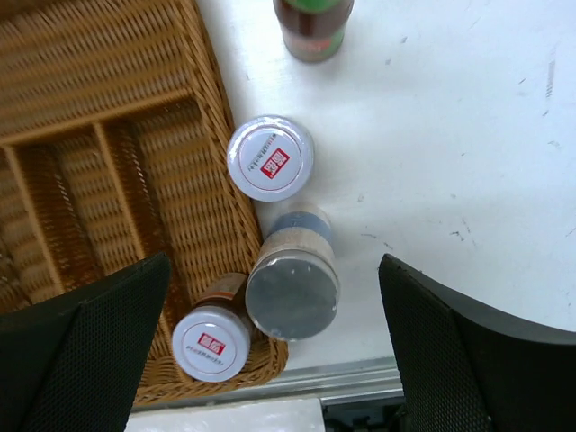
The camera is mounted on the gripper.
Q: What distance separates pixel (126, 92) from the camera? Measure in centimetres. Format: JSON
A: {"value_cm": 32.7}
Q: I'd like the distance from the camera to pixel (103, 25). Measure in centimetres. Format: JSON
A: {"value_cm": 31.2}
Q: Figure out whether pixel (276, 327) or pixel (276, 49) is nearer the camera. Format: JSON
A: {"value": "pixel (276, 327)"}
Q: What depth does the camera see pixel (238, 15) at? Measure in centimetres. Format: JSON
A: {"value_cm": 31.1}
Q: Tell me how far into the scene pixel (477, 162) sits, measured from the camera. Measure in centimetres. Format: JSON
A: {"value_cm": 32.8}
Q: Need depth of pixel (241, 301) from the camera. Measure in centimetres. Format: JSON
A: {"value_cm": 30.6}
